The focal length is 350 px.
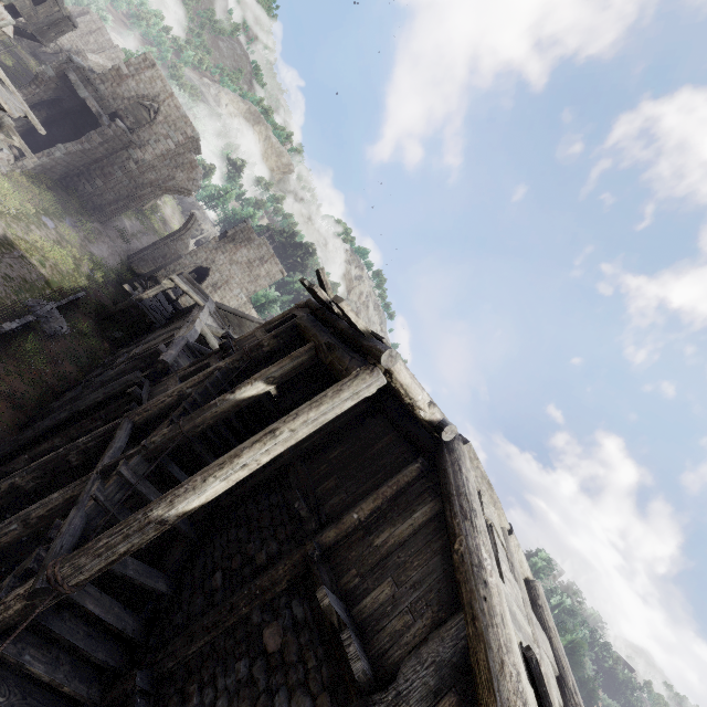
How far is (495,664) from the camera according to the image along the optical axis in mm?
3615

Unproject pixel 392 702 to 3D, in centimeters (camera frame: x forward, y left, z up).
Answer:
(372, -41, -367)

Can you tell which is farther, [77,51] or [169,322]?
[77,51]

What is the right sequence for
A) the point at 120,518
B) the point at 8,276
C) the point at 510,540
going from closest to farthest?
1. the point at 120,518
2. the point at 510,540
3. the point at 8,276

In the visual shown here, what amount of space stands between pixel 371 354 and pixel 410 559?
120 inches

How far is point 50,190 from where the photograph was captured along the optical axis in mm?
23438

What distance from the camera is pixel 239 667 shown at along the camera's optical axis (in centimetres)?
477

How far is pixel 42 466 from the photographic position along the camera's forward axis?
8367mm

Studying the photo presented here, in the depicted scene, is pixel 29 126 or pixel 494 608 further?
pixel 29 126

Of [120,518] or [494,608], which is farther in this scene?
[120,518]

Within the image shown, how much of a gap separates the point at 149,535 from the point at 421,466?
425 cm

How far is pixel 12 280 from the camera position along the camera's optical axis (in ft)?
51.3

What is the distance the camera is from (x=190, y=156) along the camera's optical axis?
29.3 m

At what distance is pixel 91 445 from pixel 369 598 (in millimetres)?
7525

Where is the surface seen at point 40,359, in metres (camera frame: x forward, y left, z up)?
(14.35, 12.71, -0.25)

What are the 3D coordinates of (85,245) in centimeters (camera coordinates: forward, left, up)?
(2416, 1831, 736)

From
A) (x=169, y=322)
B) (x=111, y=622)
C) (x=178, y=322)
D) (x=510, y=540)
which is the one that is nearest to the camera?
(x=111, y=622)

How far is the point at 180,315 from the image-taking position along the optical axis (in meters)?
21.7

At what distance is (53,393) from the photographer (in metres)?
14.3

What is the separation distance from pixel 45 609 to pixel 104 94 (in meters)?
34.0

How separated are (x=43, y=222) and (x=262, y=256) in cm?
1603

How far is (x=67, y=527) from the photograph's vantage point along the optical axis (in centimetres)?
536

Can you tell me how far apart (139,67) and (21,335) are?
2401 cm
